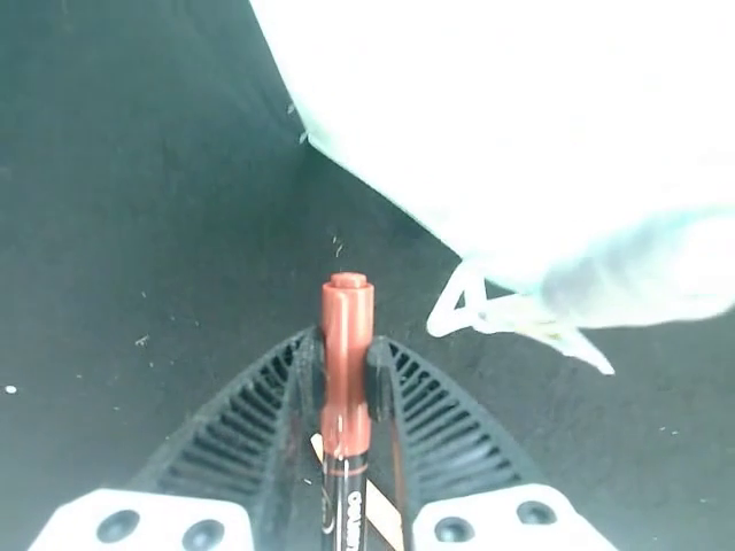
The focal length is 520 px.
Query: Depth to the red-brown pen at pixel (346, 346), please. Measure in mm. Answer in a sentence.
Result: The red-brown pen at pixel (346, 346) lies at roughly 134 mm from the camera.
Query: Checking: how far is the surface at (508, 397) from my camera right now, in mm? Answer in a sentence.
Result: The range from the camera to the surface at (508, 397) is 255 mm.
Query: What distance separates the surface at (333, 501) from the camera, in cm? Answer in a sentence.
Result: The distance between the lens and the surface at (333, 501) is 13.5 cm.
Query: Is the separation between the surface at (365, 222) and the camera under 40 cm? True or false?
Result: true
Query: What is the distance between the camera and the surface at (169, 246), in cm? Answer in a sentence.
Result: From the viewpoint of this photo, the surface at (169, 246) is 24.7 cm away.
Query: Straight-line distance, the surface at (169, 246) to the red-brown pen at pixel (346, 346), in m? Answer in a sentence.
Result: The segment joining the surface at (169, 246) and the red-brown pen at pixel (346, 346) has a length of 0.149 m.
